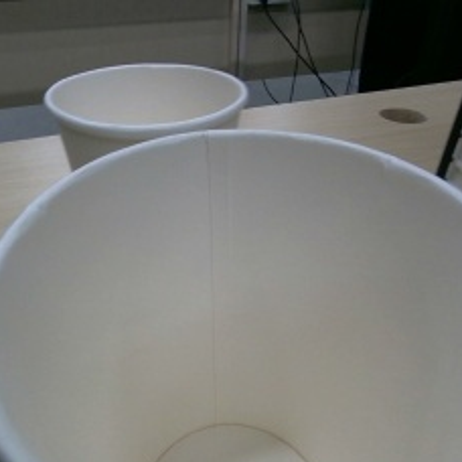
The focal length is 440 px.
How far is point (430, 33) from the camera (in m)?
1.257
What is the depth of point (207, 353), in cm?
13.9
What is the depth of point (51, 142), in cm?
42.5
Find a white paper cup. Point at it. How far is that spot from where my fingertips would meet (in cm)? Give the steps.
Where the fingertips would meet: pixel (235, 272), depth ≈ 11.4 cm
White paper cup: pixel (118, 106), depth ≈ 22.7 cm
Ahead = object depth - fingertip depth = 22.7 - 11.4 = 11.3 cm
Right of the fingertips ≈ -5.1 cm
Down from the fingertips ≈ -7.8 cm
Total distance = sqrt(ahead^2 + right^2 + down^2) = sqrt(11.3^2 + (-5.1)^2 + (-7.8)^2) = 14.6 cm
